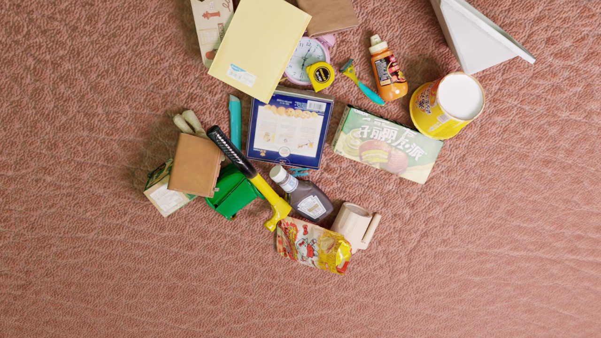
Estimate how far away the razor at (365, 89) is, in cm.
99.0
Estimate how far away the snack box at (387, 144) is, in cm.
101.7
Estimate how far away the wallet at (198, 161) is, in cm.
97.4
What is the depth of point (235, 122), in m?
1.024
